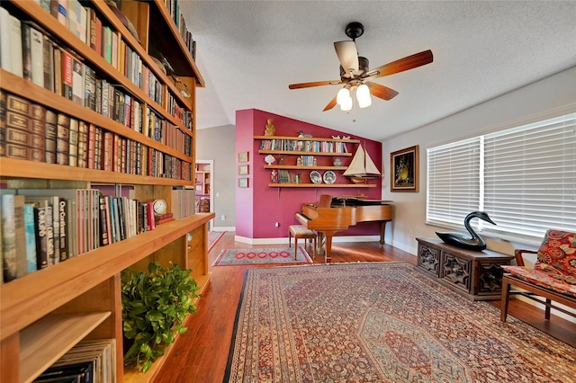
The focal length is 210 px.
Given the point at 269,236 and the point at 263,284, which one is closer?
the point at 263,284

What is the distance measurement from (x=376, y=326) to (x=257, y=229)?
9.64 feet

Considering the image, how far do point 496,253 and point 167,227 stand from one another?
10.6 ft

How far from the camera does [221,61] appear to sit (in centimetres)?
270

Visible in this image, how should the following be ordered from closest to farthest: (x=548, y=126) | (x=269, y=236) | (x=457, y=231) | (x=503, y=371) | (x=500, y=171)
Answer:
(x=503, y=371) → (x=548, y=126) → (x=500, y=171) → (x=457, y=231) → (x=269, y=236)

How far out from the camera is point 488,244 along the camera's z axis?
2543 millimetres

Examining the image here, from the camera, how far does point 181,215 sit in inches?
80.0

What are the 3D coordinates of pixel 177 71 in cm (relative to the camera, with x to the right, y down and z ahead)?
(-112, -122, 216)

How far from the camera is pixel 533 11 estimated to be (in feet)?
4.72

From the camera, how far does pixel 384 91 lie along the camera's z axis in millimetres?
2031

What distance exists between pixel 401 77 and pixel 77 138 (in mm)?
2823

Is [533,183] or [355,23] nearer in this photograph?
[355,23]

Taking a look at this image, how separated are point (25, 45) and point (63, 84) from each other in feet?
0.47

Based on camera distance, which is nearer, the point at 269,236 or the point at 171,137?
the point at 171,137

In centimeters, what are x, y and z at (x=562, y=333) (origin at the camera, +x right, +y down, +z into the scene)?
(216, 112, 167)

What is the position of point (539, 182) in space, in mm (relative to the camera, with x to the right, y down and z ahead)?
(2446, -83, 2064)

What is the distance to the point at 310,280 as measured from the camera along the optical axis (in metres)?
2.57

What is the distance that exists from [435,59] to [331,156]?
2.59 meters

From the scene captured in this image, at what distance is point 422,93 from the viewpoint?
2.61m

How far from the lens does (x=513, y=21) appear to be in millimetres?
1526

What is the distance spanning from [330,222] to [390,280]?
3.41ft

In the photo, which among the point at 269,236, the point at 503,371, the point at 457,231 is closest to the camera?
the point at 503,371

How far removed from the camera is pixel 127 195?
1864mm
